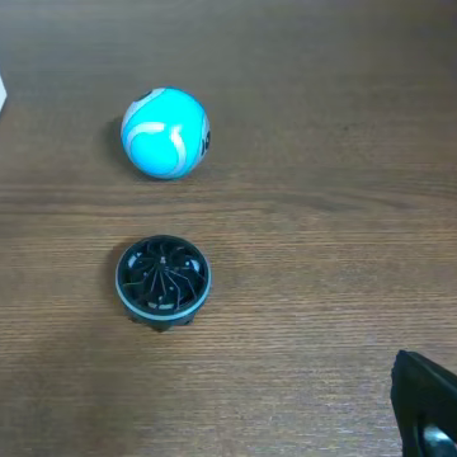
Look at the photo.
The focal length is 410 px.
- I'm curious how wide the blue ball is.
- 5.8 centimeters
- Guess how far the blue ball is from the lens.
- 25.6 centimeters
